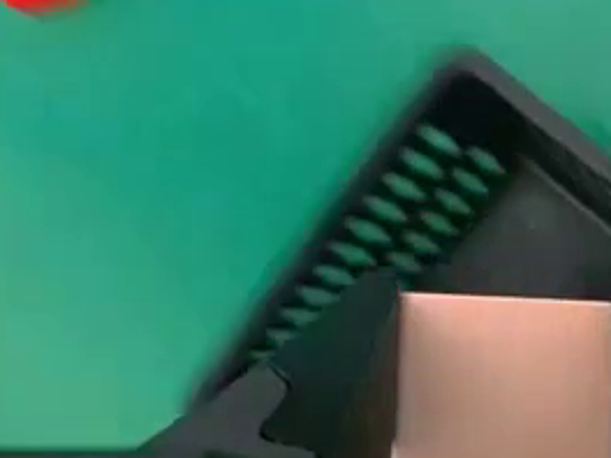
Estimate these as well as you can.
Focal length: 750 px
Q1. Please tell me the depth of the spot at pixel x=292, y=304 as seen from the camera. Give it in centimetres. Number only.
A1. 18.7

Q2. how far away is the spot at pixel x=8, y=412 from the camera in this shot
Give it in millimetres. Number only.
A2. 306

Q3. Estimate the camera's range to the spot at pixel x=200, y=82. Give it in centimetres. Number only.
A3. 25.9

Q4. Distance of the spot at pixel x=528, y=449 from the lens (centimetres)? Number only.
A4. 9.6

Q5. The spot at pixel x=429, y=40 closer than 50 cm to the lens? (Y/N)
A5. Y

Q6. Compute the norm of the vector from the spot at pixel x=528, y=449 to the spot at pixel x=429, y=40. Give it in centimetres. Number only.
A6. 14.4

